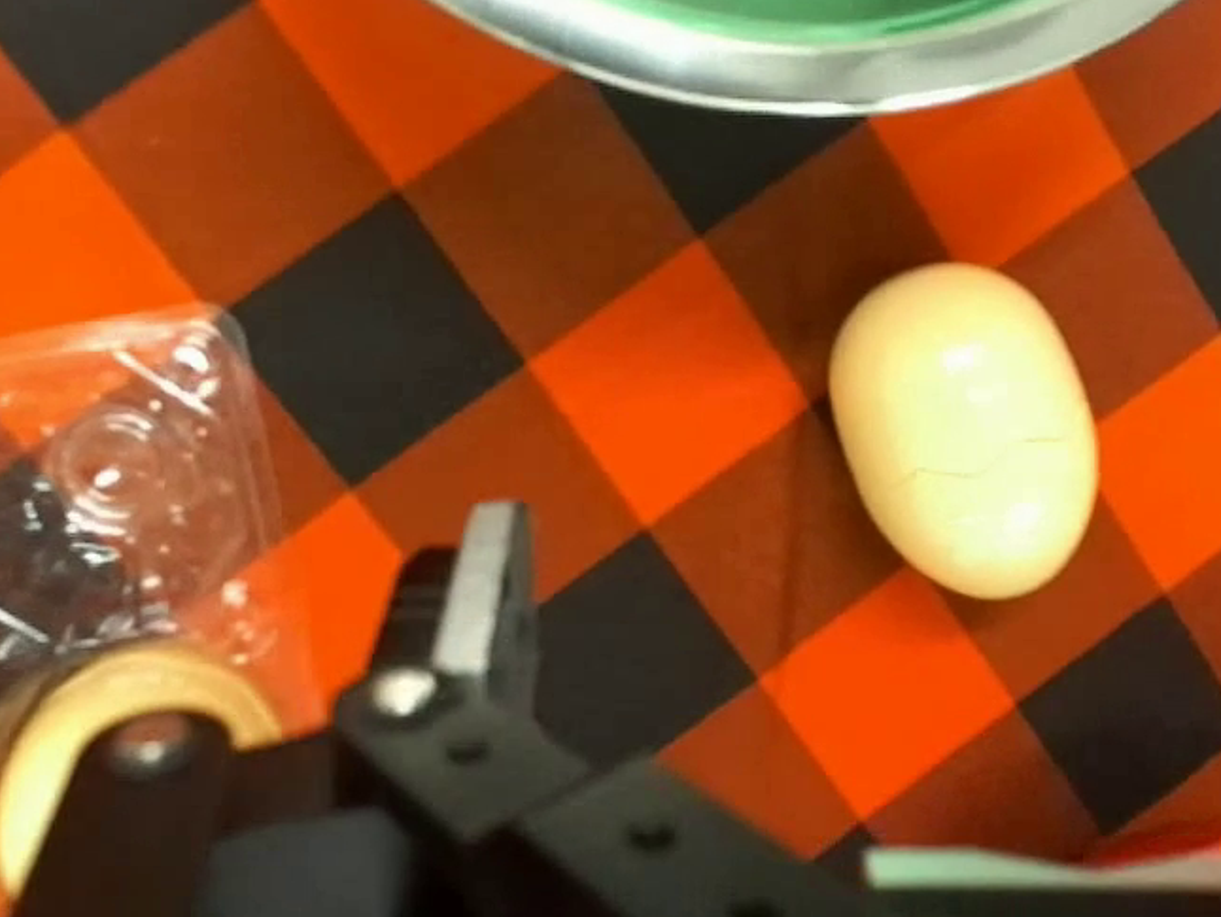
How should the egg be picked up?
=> Grip it gently around its sides without squeezing, since its surface has a crack.
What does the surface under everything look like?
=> It's covered in a checked pattern of bright orange, brownish red and black.
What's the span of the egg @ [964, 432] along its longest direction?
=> 6.1 centimeters.
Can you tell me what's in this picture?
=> A cracked, pale egg lies on an orange and black checked surface, with a clear plastic container and a yellowish ring at the left, part of a shiny metal dish at the top, and a dark gripper in the foreground.
